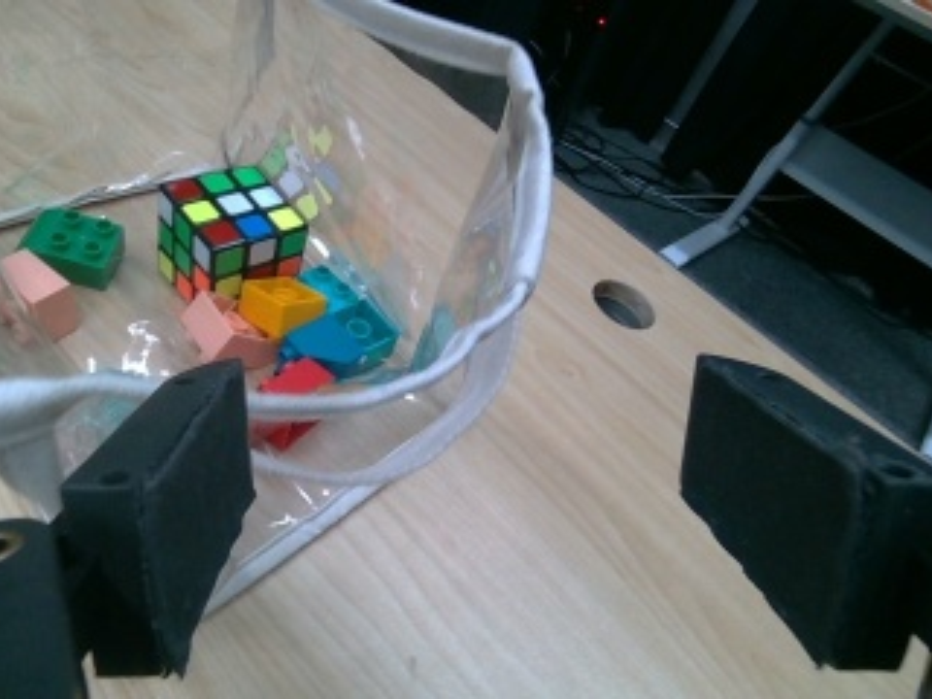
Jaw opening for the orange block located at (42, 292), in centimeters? Probably around 2.2 centimeters.
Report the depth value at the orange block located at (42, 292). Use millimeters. It's about 286 millimeters away.
